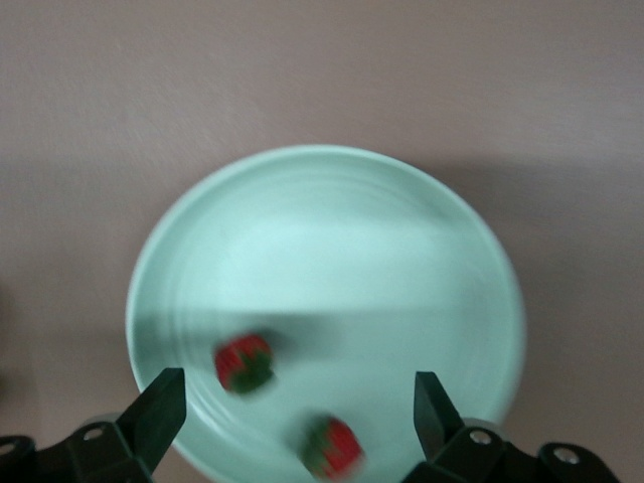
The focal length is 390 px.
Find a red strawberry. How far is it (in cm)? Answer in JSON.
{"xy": [243, 361], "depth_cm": 20.7}
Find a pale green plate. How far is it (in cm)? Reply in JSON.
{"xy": [336, 251], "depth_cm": 21.0}
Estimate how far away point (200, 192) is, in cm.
18.2
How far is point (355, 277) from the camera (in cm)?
21.2
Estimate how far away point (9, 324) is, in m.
0.225
